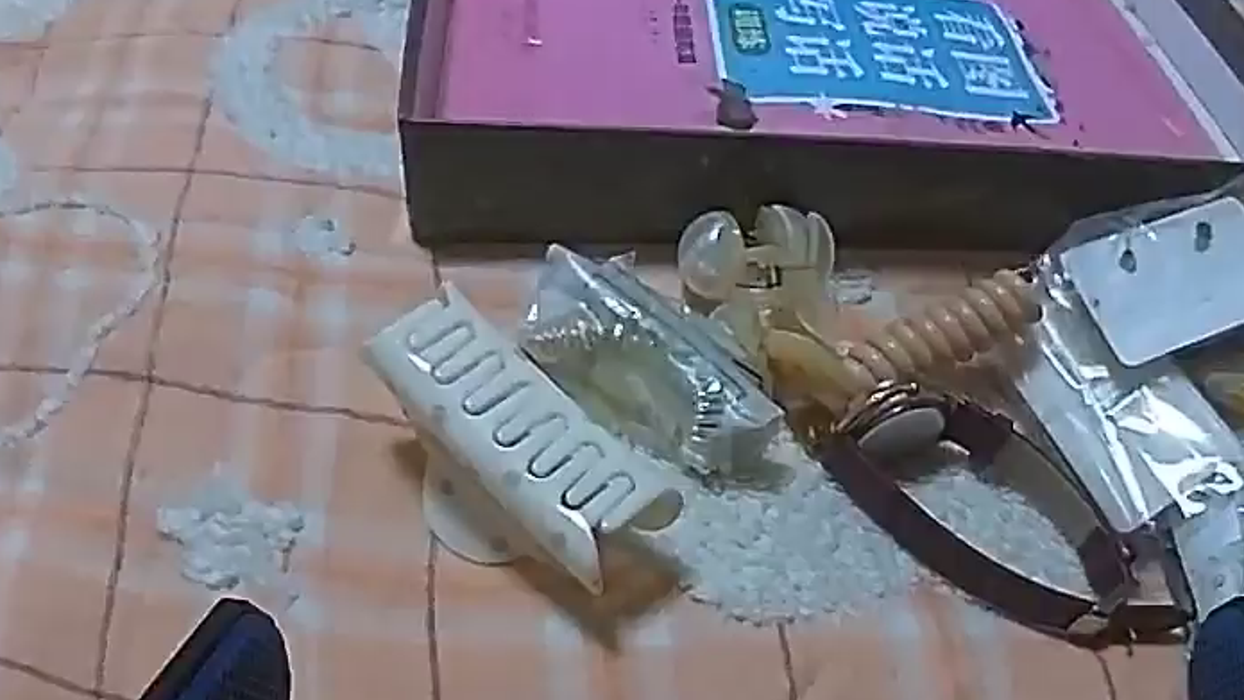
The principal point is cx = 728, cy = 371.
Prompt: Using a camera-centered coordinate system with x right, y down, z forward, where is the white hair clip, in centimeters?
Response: (-4.2, 2.6, 22.7)

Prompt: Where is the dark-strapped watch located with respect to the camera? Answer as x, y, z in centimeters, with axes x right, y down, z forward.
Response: (6.3, 4.5, 27.3)

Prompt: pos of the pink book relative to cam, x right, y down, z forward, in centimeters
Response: (3.9, -9.0, 38.5)

